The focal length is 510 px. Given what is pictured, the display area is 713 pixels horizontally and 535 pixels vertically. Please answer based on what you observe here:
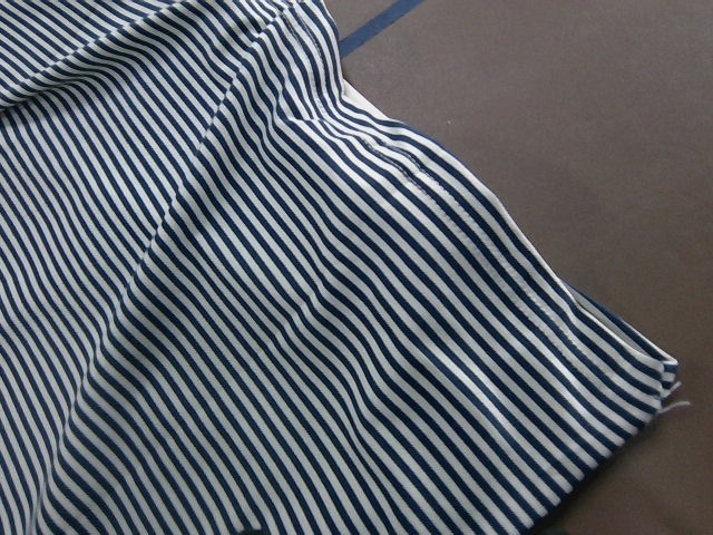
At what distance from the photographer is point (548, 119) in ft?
0.784

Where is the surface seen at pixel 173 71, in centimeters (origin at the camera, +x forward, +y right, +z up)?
(28.4, -10.2, 10.7)

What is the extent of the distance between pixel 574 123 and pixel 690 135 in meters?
0.048

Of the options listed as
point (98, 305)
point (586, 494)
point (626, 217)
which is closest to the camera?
point (586, 494)

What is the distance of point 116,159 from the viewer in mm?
279

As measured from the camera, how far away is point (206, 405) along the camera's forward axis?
9.08 inches

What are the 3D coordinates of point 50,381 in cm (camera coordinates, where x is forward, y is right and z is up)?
(25.4, -15.2, -5.7)

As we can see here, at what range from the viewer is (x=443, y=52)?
0.261 m

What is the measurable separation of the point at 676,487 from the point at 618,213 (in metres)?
0.109

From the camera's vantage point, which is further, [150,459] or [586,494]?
[150,459]

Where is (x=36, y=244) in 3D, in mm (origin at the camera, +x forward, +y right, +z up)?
(277, -173, 11)

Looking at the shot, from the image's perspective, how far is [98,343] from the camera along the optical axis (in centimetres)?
25.2

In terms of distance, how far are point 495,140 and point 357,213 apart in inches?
3.11

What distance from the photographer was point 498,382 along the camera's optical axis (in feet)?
0.673

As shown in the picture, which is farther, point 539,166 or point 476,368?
point 539,166

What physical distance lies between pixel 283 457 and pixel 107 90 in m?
0.225

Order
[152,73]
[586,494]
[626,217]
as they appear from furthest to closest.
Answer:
[152,73]
[626,217]
[586,494]

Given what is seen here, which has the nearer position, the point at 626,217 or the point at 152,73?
the point at 626,217

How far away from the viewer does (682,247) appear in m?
0.211

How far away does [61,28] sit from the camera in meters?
0.308

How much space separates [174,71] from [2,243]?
0.134 metres

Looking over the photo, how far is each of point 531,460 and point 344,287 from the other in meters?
0.100

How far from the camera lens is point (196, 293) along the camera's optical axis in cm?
23.9
